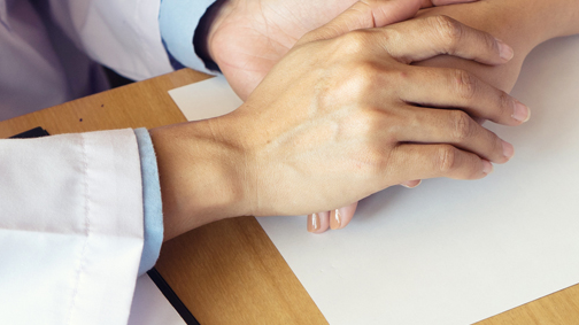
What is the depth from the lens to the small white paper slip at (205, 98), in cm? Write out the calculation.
Opposite edges: (168, 91), (242, 103)
True size across the line of sight ~ 6.7 cm
Apparent size = sqrt((242 - 168)**2 + (103 - 91)**2) = 75 px
Focal length ~ 830 px
Depth = focal length * true size / apparent size = 830 * 6.7 / 75 = 74.1 cm
